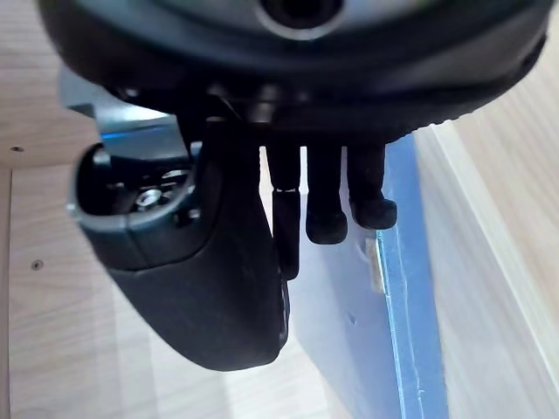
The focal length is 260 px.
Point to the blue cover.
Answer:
(410,287)

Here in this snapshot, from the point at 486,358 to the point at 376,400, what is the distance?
0.10 m

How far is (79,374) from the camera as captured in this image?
326mm

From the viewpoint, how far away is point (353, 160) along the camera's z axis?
0.13 m

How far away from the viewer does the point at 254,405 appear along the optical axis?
367 millimetres

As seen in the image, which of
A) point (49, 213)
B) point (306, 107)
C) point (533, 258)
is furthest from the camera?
point (49, 213)

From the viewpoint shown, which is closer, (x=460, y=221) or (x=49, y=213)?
(x=460, y=221)

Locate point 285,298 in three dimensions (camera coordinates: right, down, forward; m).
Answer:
(0.000, 0.035, 0.110)

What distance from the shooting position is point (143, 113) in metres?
0.05

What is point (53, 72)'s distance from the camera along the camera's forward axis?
0.929 ft

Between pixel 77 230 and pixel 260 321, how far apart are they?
1.410 ft

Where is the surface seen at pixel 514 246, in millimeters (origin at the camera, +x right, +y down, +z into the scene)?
(114, 16, 131)

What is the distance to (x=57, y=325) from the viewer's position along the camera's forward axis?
1.109 feet

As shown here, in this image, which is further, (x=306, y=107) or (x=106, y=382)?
(x=106, y=382)

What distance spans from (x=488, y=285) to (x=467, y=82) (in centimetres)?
13.8

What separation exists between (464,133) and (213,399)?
410 mm

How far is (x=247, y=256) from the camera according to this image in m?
0.07

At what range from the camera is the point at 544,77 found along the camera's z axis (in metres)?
0.14
